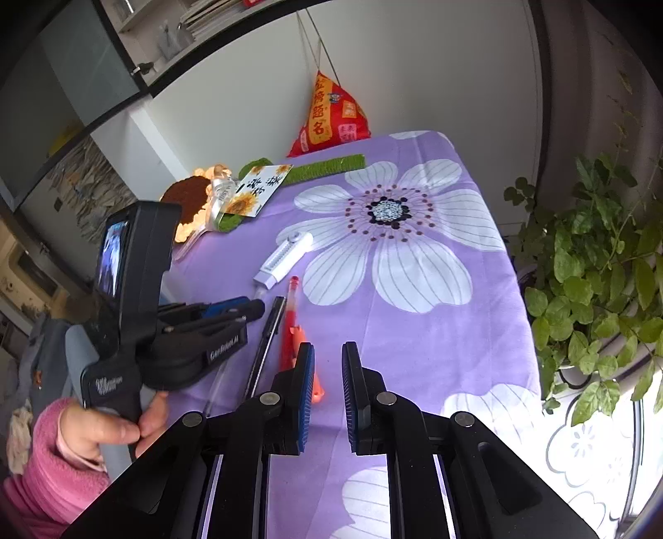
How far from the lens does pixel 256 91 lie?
480 mm

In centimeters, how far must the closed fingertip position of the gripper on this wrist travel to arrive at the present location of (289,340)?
8.3

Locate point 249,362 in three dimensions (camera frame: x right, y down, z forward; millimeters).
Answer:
(-70, 70, 211)

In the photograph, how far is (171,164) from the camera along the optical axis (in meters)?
0.62

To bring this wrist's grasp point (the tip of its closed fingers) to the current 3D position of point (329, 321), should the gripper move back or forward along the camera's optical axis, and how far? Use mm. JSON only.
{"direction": "forward", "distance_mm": 81}

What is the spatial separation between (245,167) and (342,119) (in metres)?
0.20

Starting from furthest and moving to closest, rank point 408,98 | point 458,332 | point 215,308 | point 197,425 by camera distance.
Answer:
point 408,98
point 215,308
point 458,332
point 197,425

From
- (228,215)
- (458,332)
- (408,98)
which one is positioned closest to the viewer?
(458,332)

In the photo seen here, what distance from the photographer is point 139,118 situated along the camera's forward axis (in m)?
0.47

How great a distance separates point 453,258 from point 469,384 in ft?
0.36

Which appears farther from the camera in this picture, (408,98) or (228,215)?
(408,98)

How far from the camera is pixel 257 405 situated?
7.4cm

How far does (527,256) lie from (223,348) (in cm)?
62.8

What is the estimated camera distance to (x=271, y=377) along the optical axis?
0.640 ft

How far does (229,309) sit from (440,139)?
1.230 ft

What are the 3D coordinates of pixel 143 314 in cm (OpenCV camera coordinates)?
(-9.3, 1.6, 10.4)

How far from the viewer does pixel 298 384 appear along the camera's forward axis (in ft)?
0.28

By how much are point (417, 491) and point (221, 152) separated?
80.4 cm

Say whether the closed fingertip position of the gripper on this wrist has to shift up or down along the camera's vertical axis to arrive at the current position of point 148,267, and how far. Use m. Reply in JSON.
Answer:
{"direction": "up", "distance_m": 0.044}

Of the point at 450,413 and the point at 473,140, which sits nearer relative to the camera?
the point at 450,413

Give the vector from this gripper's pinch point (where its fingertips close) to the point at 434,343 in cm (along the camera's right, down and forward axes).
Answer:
(7.4, 0.7, 4.0)

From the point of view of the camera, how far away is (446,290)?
0.19 m

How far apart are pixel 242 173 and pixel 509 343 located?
441mm

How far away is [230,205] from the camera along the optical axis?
1.119ft

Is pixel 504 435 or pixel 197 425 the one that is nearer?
pixel 197 425

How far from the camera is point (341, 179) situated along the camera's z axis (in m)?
0.33

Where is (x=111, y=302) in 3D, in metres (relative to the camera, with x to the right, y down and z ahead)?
(-0.106, 0.009, 0.090)
